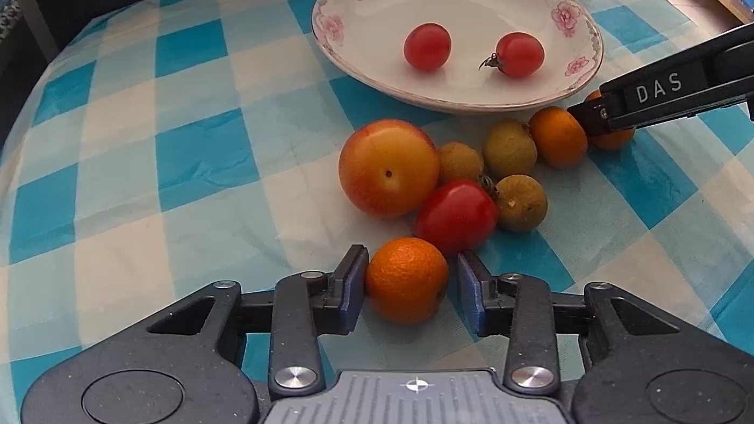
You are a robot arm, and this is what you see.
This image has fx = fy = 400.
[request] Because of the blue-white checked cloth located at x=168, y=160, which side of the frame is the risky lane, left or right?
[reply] Left.
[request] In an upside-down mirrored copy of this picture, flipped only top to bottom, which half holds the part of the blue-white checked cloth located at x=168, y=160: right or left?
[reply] Left.
